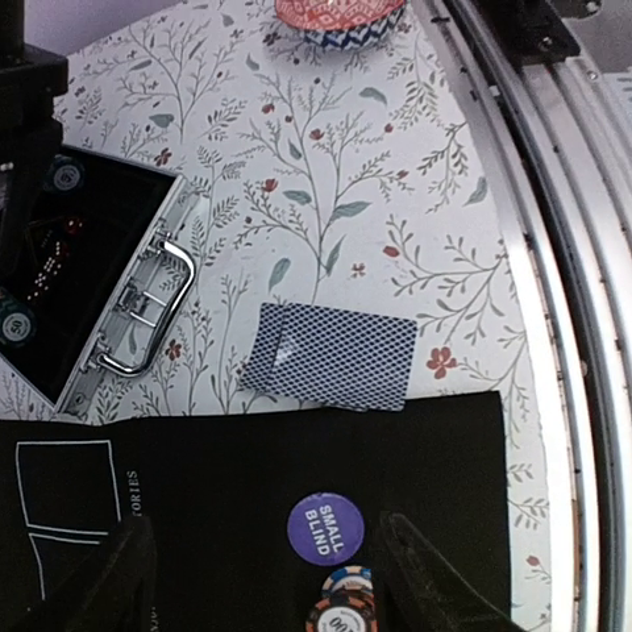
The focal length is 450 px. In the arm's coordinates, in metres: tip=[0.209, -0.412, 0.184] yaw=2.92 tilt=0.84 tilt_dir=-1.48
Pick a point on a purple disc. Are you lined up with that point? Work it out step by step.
Purple disc: at (325, 527)
Spot straight below the gripper: (357, 490)
Offset right in the image ≈ -0.018 m
Offset up in the image ≈ -0.023 m
Image right, in the arm's axes = (cos(yaw), sin(yaw)) = (cos(2.92), sin(2.92)) = (-0.976, 0.220)
Image up, in the arm's axes = (-sin(yaw), cos(yaw)) = (-0.220, -0.976)
Move = offset right × image right + offset up × image up = -0.018 × (-0.976, 0.220) + (-0.023) × (-0.220, -0.976) = (0.023, 0.018) m
Target = tip + move = (0.209, -0.412) + (0.023, 0.018) = (0.232, -0.394) m
Distance to move = √(0.023² + 0.018²) = 0.029 m
Lined up (within 0.02 m)? 0.029 ≥ 0.02, so no
